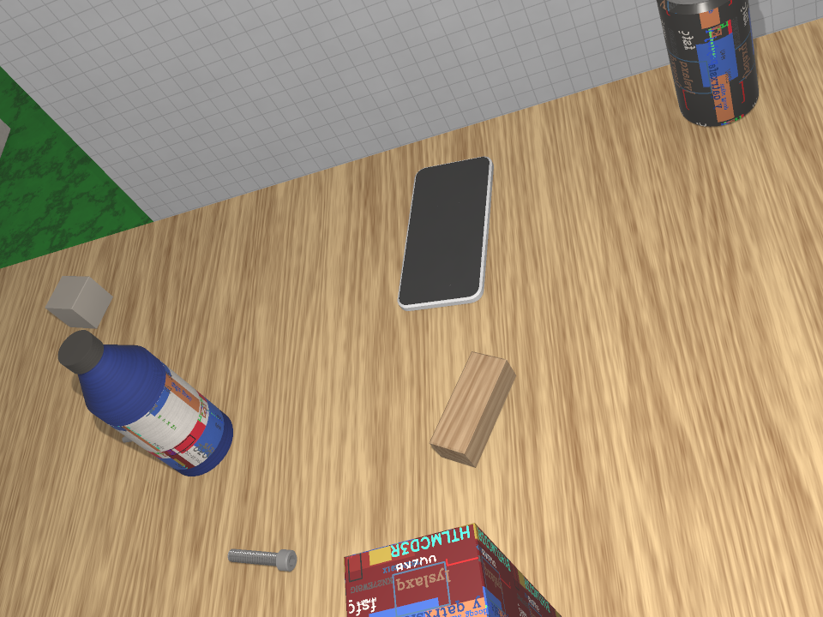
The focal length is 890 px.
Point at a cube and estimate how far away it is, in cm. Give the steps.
Pixel: (79, 302)
Edge pixels: (56, 289), (103, 315)
Apparent size = sqrt((103 - 56)**2 + (315 - 289)**2) = 54 px
Actual size ~ 5.3 cm
Depth = focal length * actual size / apparent size = 890 * 5.3 / 54 = 87.4 cm
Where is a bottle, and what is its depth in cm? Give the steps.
Pixel: (148, 403)
Edge pixels: (121, 432), (167, 366)
Apparent size = sqrt((167 - 121)**2 + (432 - 366)**2) = 80 px
Actual size ~ 6.1 cm
Depth = focal length * actual size / apparent size = 890 * 6.1 / 80 = 67.9 cm
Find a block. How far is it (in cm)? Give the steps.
Pixel: (473, 409)
Edge pixels: (450, 460), (495, 357)
Apparent size = sqrt((495 - 450)**2 + (460 - 357)**2) = 112 px
Actual size ~ 8.3 cm
Depth = focal length * actual size / apparent size = 890 * 8.3 / 112 = 66.0 cm
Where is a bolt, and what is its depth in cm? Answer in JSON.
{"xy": [265, 558], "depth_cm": 66.9}
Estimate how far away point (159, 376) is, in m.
0.680
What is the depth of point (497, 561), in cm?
45.8
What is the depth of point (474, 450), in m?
0.646
